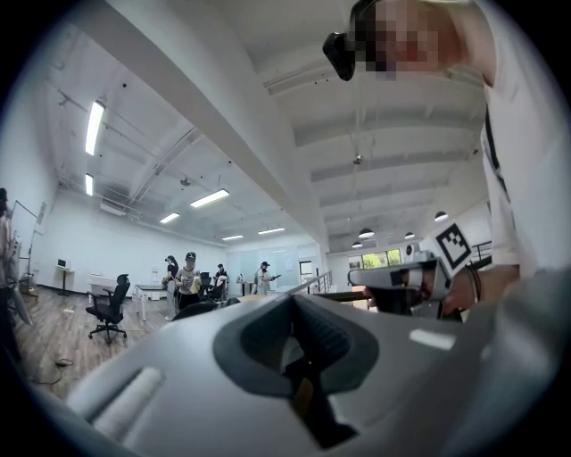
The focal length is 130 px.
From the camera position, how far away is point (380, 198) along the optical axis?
16.572ft

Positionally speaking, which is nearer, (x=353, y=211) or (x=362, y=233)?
(x=362, y=233)

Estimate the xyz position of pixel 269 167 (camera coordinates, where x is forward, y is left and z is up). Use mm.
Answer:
(1364, 218, 656)

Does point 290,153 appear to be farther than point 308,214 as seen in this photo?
No

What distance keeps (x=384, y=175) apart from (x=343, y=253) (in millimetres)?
4380

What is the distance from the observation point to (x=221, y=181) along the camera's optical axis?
148.45 inches

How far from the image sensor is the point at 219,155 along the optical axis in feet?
9.24

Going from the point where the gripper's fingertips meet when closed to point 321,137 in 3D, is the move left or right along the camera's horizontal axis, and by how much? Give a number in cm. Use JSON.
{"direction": "right", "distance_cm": 63.5}

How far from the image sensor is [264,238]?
690.7 centimetres

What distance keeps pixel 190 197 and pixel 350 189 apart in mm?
5979

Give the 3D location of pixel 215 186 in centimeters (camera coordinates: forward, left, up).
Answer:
(395.0, 242.1, 134.8)

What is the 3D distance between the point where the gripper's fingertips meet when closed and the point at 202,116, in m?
1.18

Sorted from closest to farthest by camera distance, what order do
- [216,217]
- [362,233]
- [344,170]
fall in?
[344,170] → [362,233] → [216,217]

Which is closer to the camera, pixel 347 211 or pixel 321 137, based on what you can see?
pixel 321 137

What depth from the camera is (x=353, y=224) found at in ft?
22.70

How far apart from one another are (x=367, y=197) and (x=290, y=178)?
420.8cm

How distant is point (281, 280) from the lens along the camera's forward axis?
6253 millimetres

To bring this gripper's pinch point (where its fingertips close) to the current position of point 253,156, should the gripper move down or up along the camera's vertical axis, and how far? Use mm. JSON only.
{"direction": "up", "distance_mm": 707}

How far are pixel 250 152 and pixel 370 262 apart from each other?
7551 millimetres

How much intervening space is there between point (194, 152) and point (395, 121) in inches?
178.27

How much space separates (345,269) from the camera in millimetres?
6775

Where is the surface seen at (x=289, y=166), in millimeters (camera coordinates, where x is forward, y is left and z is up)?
(2042, 13, 992)

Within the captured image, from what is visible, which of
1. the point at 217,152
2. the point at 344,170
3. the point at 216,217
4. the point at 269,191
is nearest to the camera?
the point at 269,191

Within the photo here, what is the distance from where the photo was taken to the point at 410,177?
12.551 feet

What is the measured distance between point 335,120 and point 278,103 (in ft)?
3.85

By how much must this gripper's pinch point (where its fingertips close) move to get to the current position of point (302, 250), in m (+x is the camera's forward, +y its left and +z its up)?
(6.438, -0.610, -1.019)

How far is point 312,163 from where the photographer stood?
3528mm
